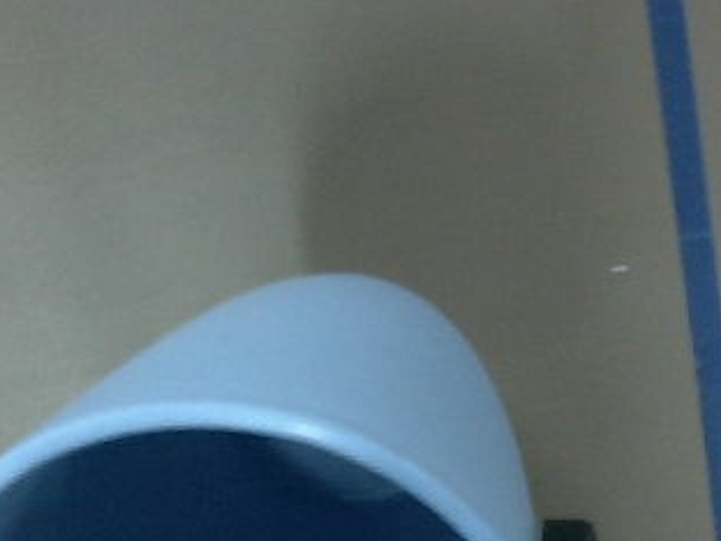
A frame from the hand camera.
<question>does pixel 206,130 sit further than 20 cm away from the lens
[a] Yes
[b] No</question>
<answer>a</answer>
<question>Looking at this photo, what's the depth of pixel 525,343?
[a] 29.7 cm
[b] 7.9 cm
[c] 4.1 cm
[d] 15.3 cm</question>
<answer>a</answer>
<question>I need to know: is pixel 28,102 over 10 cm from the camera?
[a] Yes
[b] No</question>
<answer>a</answer>
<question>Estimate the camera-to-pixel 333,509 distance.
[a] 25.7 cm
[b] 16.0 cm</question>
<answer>a</answer>
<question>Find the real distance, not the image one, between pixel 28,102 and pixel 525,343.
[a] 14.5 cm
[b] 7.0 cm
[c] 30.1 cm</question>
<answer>a</answer>
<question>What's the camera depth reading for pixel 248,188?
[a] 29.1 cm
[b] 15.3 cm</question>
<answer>a</answer>
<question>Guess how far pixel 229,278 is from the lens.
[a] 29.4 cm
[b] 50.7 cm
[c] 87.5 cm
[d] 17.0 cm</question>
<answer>a</answer>
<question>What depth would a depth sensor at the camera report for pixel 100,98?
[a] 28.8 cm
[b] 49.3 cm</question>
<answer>a</answer>
